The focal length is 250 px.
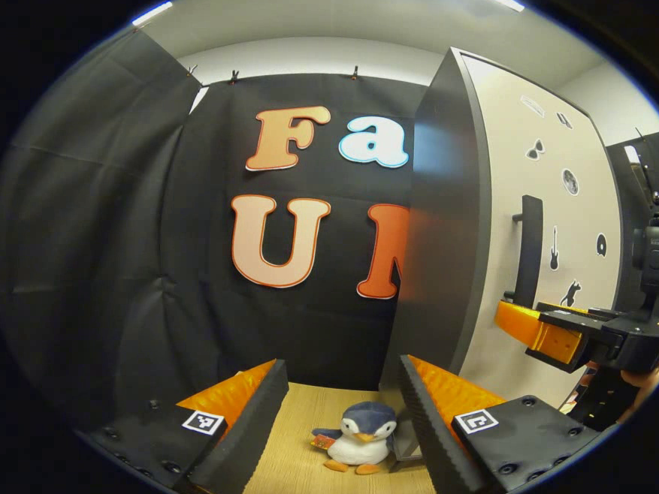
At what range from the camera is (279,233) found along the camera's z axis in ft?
2.32

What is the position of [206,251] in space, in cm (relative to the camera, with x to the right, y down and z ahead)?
(-43.2, 1.4, 76.4)

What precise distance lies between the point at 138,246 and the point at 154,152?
1.250 ft

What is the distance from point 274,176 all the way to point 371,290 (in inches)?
19.57

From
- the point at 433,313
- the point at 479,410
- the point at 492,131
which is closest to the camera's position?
the point at 479,410

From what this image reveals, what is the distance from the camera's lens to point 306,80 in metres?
0.77

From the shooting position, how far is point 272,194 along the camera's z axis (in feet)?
2.34

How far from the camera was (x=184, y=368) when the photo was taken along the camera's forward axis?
679mm

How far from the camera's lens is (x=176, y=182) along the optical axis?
28.22 inches

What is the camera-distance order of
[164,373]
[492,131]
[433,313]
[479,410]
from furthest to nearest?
[164,373], [433,313], [492,131], [479,410]

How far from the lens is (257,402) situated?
0.09m

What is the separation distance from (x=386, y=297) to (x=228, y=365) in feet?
2.13

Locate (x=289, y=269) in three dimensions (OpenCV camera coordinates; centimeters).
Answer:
(-11.8, 7.6, 69.7)

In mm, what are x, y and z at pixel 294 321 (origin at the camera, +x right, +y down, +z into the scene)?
(-107, 257, 694)

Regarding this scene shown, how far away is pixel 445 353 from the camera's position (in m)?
0.25

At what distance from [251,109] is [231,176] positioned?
1.112ft

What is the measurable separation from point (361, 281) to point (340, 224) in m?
0.20

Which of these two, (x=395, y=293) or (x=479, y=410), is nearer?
(x=479, y=410)

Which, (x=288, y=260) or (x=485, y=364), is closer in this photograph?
(x=485, y=364)

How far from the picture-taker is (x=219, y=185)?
2.439 feet

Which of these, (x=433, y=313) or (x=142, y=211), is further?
(x=142, y=211)

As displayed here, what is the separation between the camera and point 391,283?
65.6 cm

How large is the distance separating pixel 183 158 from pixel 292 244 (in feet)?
1.90
